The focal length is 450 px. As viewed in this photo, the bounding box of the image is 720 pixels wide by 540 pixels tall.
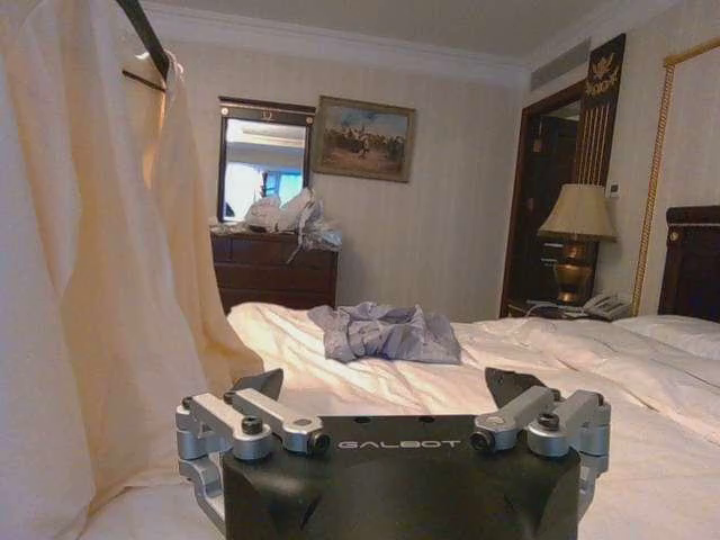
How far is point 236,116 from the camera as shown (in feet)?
11.318

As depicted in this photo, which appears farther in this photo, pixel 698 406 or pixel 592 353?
pixel 592 353

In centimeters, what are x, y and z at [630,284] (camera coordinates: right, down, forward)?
(154.3, 4.5, 253.0)

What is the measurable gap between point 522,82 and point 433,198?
127.9cm

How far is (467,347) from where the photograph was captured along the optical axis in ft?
4.913

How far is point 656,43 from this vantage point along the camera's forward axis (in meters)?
2.458

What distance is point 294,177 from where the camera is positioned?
3585 millimetres

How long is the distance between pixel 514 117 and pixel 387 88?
1.160 metres

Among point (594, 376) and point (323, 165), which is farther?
point (323, 165)

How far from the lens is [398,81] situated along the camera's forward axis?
366.9 centimetres

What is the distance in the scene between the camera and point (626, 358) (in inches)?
49.09

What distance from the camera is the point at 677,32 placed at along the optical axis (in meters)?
2.329

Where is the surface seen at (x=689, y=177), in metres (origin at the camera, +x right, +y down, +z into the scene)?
(1.639, -0.498, 2.200)

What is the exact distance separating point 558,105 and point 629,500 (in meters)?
3.413

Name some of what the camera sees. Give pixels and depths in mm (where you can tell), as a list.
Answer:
- black hanger (144, 35)
- shirt (388, 335): 1251 mm

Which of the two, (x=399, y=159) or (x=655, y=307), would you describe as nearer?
(x=655, y=307)

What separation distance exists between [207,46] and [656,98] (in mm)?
3082

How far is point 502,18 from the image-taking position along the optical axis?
10.197 feet
